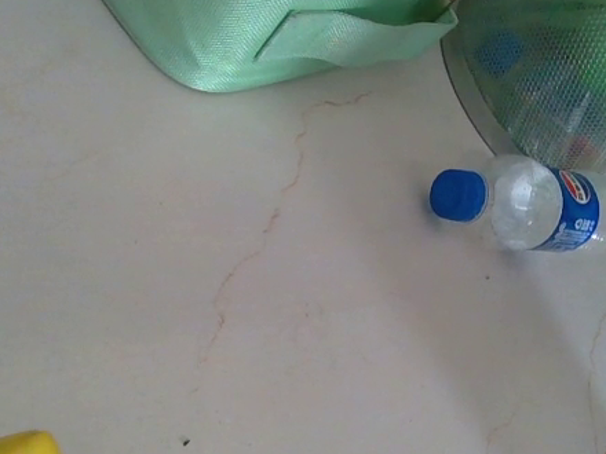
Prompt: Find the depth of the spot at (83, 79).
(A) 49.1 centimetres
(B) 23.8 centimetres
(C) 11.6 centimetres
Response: (B)

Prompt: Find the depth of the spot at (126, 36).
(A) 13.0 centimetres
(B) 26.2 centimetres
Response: (B)

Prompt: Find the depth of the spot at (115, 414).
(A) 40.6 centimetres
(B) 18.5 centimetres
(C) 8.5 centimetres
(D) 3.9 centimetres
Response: (B)

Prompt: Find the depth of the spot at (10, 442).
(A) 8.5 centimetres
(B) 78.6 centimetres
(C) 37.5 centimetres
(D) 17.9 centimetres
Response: (A)

